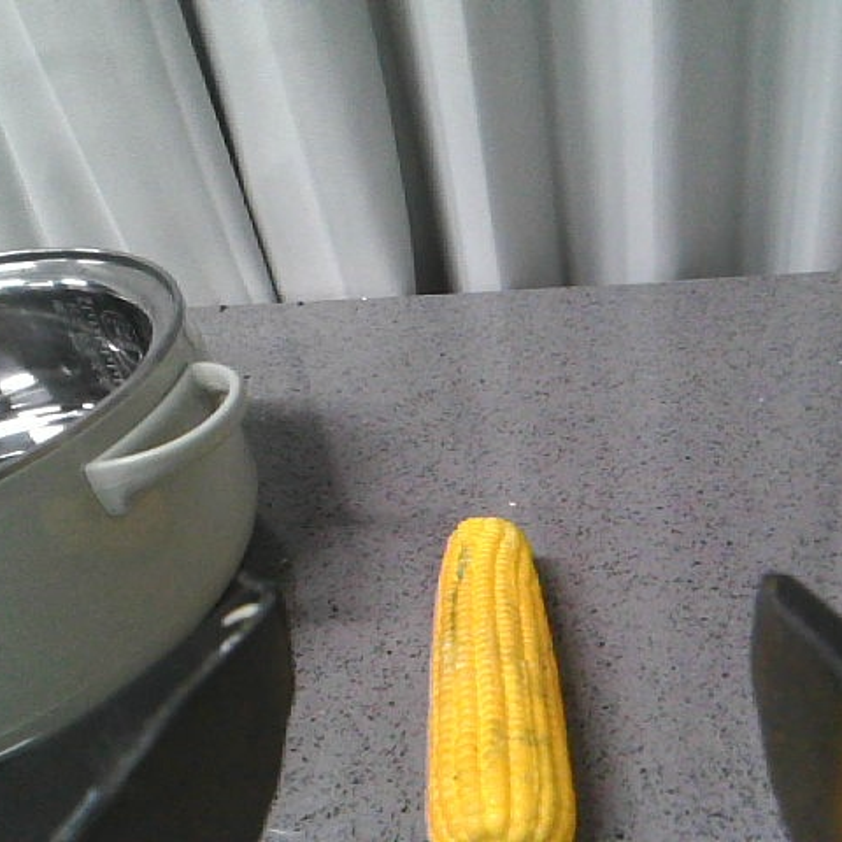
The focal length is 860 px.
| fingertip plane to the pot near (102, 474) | 18.4 centimetres |
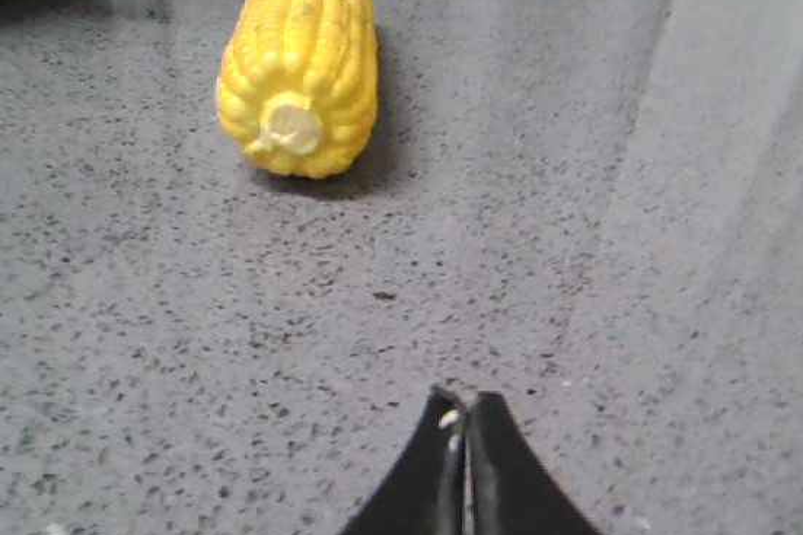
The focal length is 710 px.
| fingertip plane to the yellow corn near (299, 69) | 11.4 centimetres |
